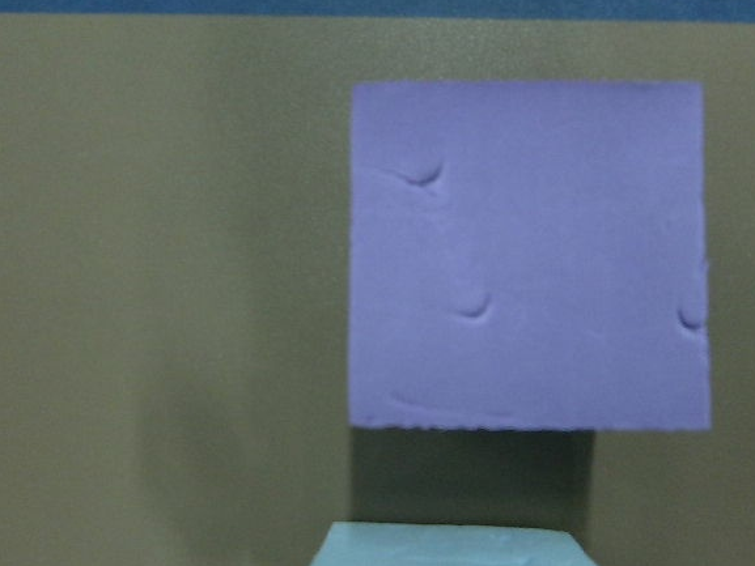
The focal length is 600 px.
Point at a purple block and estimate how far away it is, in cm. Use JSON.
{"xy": [530, 255], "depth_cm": 10.3}
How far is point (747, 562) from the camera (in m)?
0.159
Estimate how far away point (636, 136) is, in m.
0.103
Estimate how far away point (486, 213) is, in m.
0.104
